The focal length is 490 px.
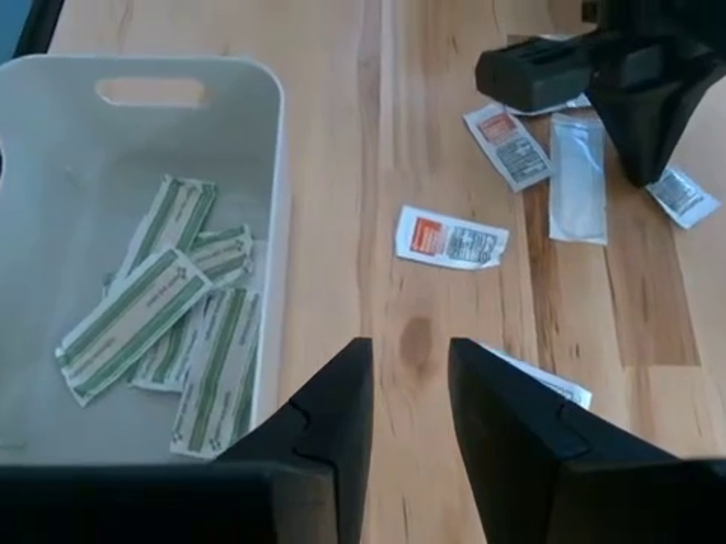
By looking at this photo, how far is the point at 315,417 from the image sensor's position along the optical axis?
0.07 metres

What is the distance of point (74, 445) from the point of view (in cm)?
24.2

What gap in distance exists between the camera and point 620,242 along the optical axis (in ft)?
0.93

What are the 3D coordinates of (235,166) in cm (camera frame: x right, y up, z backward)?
(-7.5, 6.2, -28.9)

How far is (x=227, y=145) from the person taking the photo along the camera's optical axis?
0.28 m

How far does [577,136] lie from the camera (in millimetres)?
308

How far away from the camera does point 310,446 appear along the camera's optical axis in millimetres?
61

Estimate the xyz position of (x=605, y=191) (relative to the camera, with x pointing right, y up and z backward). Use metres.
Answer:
(0.148, 0.049, -0.295)

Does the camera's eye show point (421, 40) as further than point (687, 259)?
Yes

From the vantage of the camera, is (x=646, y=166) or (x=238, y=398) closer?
(x=238, y=398)

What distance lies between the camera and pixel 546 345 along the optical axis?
263 millimetres

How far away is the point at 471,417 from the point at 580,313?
0.21m

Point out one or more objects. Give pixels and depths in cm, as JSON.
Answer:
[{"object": "strip tray", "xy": [262, 91], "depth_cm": 23.9}]

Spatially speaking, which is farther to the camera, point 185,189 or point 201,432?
point 185,189

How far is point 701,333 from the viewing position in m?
0.27

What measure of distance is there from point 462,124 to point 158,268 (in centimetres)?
20.3

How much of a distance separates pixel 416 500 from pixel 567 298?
0.14 m

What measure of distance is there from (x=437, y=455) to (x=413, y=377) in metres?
0.04
